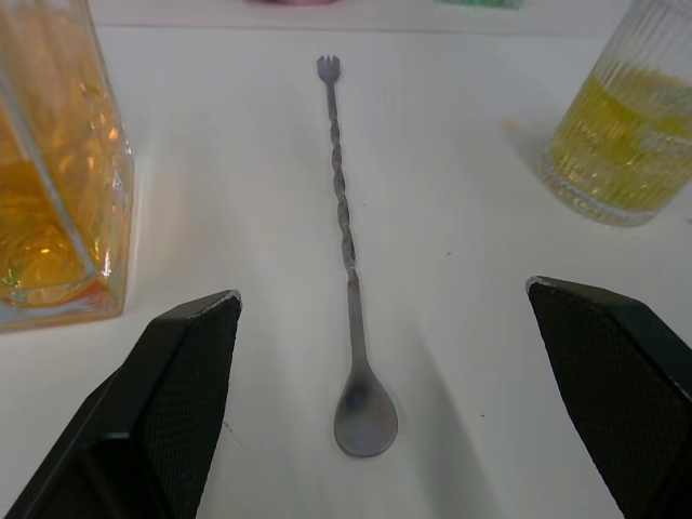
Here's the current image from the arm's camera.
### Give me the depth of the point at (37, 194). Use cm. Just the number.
11.0

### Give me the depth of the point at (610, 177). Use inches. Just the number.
8.3

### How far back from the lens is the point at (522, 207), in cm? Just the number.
22.7

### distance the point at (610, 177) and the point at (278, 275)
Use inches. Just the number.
6.7

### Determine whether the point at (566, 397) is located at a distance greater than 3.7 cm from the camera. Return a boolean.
True

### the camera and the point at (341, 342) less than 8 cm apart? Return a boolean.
False

